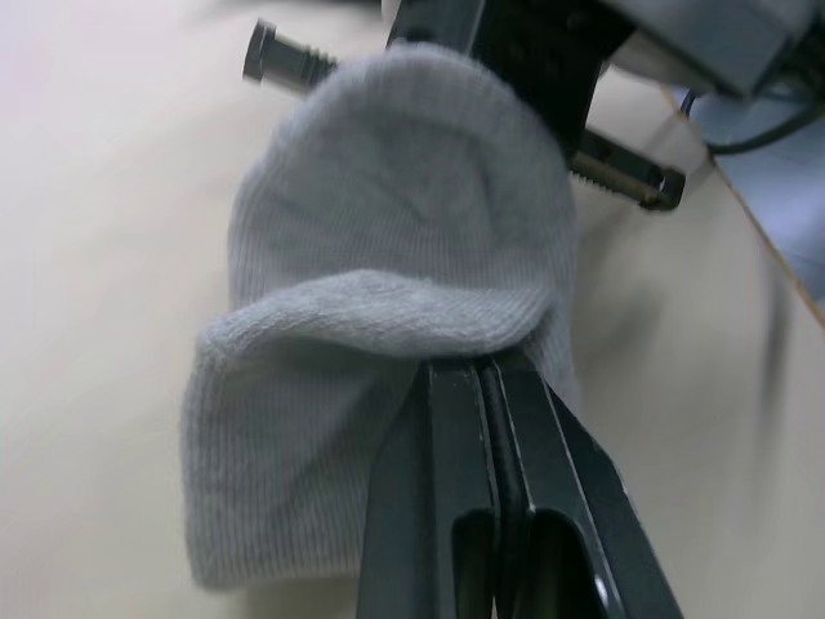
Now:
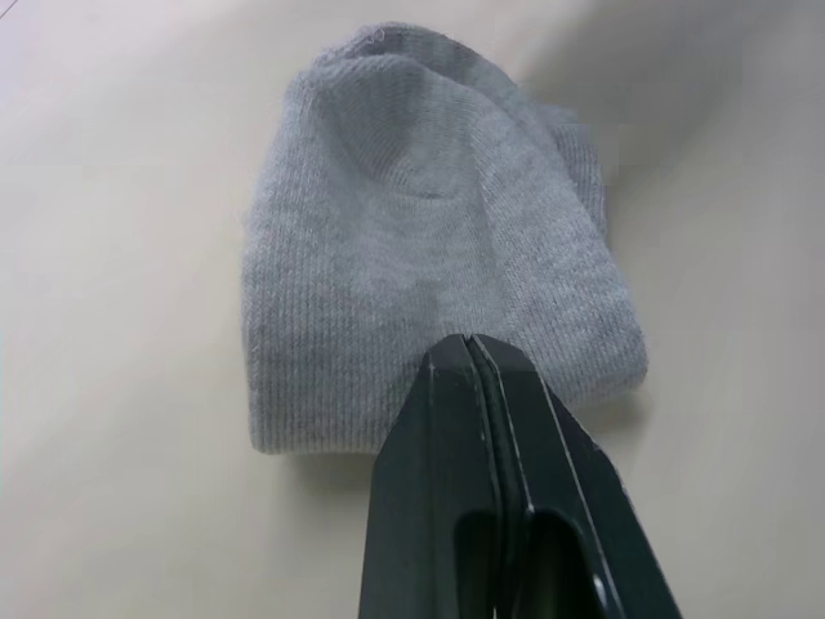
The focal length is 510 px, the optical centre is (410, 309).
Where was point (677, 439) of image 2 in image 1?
hidden
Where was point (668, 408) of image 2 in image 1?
hidden
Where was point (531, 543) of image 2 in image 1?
on the gripper
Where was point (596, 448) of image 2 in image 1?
on the gripper
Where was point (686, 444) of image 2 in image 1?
hidden
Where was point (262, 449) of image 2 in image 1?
moved
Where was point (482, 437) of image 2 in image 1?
on the gripper
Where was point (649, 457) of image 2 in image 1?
hidden
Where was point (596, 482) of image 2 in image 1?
on the gripper
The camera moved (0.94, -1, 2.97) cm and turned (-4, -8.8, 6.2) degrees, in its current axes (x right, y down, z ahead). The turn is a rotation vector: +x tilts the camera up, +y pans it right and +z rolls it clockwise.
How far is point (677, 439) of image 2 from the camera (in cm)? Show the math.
Match in image 1: hidden, so can't triangulate
Depth: about 9.6 cm
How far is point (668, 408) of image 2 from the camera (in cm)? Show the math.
Match in image 1: hidden, so can't triangulate
Depth: about 9.9 cm
